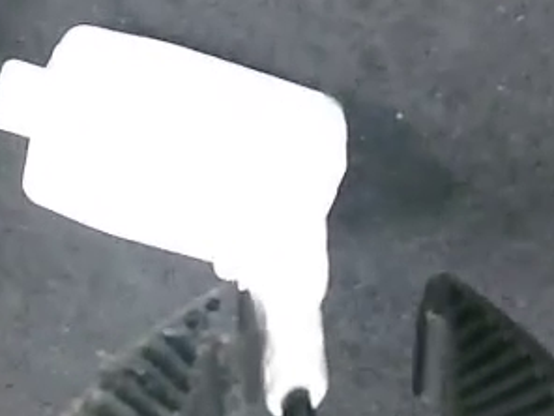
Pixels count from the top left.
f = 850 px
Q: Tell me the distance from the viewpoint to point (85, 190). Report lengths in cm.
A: 15.0
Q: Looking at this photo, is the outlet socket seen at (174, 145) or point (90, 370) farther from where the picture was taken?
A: point (90, 370)
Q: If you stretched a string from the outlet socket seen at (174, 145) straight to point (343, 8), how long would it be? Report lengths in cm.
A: 3.6
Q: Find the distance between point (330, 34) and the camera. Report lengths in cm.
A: 14.1
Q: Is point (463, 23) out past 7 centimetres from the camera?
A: Yes.
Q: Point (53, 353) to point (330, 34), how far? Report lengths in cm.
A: 10.0
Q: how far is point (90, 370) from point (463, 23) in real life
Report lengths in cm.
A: 11.4
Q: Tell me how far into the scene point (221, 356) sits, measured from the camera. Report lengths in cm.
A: 11.9
